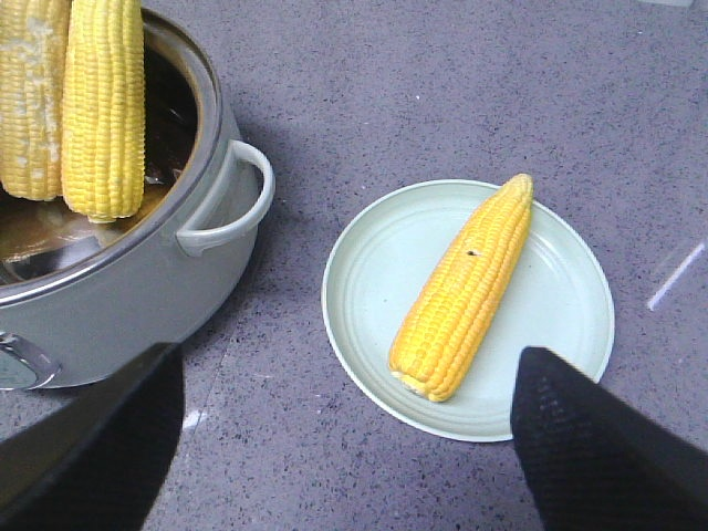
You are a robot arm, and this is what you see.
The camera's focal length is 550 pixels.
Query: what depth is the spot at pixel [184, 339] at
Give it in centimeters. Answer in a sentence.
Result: Relative to the camera, the spot at pixel [184, 339] sits at a depth of 36.3 cm.
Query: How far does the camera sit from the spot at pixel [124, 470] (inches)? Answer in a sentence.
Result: The spot at pixel [124, 470] appears at a camera distance of 3.6 in.
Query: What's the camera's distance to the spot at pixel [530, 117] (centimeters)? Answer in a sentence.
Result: The spot at pixel [530, 117] appears at a camera distance of 50.3 cm.
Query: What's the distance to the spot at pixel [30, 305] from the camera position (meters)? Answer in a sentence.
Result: The spot at pixel [30, 305] sits 0.269 m from the camera.
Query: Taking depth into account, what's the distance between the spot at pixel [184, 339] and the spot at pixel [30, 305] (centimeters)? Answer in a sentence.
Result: The spot at pixel [184, 339] and the spot at pixel [30, 305] are 10.9 cm apart.
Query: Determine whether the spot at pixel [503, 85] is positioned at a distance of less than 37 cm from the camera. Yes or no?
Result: No.
